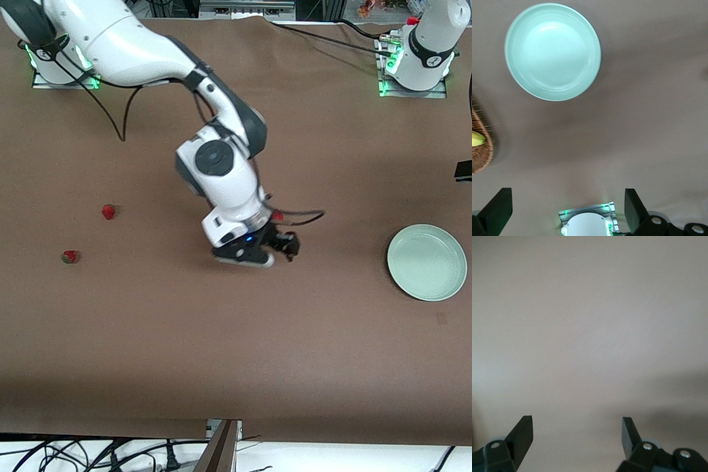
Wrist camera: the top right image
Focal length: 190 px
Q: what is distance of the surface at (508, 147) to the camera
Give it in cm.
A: 51.4 centimetres.
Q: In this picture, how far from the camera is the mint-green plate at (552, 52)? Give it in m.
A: 0.415 metres.
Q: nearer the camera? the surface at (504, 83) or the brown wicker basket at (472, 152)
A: The surface at (504, 83).
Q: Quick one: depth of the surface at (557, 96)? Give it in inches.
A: 17.5 inches.
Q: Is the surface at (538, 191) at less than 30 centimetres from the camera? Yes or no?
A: No.
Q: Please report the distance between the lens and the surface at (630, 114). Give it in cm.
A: 50.3 centimetres.
